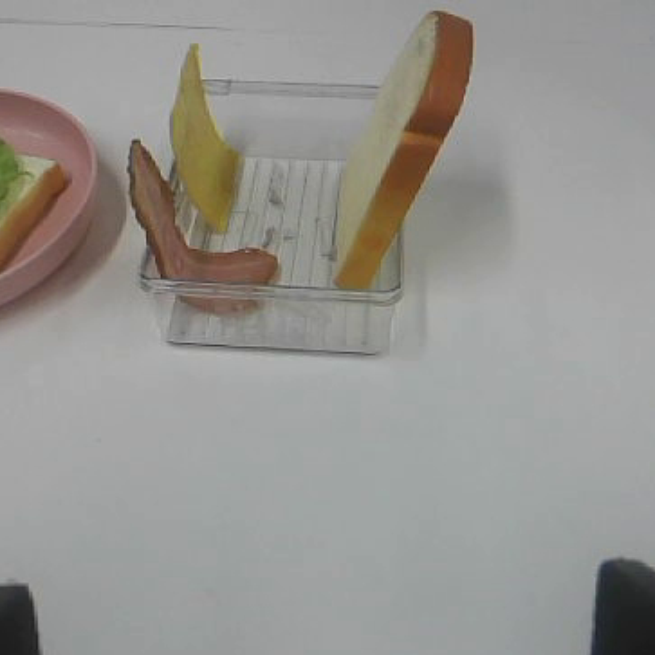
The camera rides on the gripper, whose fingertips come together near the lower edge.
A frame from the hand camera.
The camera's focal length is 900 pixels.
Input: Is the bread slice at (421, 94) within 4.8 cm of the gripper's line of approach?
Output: no
